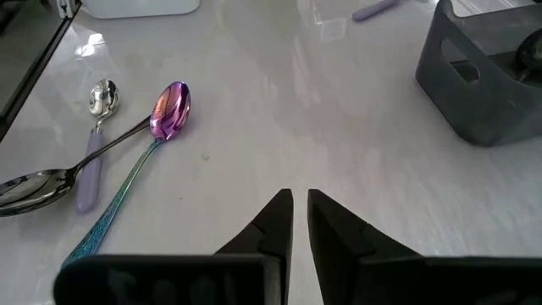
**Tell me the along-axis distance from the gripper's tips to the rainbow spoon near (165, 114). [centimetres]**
18.2 centimetres forward.

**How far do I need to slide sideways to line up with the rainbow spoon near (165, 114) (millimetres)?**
My estimate is 123 millimetres left.

